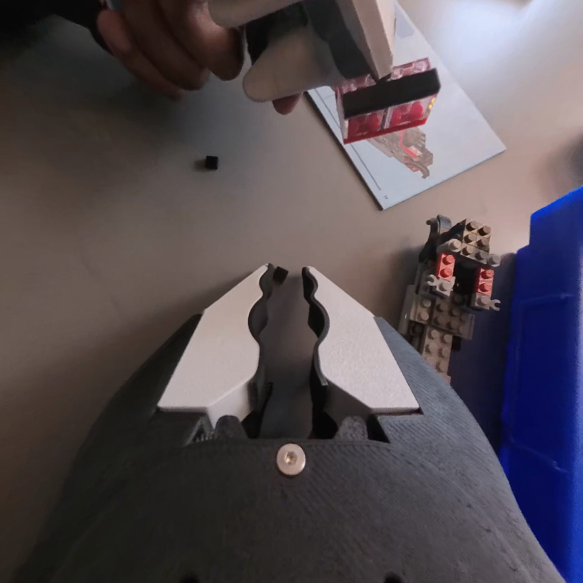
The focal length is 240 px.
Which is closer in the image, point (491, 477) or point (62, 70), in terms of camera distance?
point (491, 477)

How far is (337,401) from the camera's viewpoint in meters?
0.07

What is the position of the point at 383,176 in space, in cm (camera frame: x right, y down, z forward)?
(6.7, -8.4, 17.9)

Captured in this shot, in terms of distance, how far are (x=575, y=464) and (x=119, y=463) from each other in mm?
160

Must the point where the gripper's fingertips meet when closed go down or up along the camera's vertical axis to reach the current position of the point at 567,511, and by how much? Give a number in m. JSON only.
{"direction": "down", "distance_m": 0.100}

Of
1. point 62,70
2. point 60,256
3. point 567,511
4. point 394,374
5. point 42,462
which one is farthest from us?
point 62,70

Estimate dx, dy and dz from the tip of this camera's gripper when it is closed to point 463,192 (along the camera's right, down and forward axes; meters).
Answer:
(0.132, -0.061, 0.033)

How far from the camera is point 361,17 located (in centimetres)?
8.0

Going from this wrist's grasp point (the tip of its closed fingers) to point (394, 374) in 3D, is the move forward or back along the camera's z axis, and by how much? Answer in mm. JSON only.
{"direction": "back", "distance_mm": 80}

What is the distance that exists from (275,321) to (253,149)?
0.12m

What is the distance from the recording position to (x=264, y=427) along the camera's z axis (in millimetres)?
135

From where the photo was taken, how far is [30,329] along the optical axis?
133 millimetres

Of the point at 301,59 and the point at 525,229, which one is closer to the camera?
the point at 301,59

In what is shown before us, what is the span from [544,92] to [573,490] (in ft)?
1.01

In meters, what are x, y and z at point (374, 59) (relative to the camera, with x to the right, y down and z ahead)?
(0.028, -0.079, 0.083)

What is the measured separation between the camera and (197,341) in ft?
0.27

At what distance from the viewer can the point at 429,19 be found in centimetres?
22.3

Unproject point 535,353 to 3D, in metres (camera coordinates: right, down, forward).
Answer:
(0.123, 0.031, 0.123)

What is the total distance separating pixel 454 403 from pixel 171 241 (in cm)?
15.9

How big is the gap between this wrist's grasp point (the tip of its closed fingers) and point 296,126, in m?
0.11

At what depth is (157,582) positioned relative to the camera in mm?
36

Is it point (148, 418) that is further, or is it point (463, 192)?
point (463, 192)

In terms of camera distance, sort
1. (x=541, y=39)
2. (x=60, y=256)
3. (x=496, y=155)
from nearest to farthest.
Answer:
(x=60, y=256) < (x=496, y=155) < (x=541, y=39)

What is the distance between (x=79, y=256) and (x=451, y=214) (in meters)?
0.25

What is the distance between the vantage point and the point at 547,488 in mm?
102

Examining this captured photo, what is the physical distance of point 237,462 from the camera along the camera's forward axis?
0.163 ft

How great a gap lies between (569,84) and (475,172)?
0.500 ft
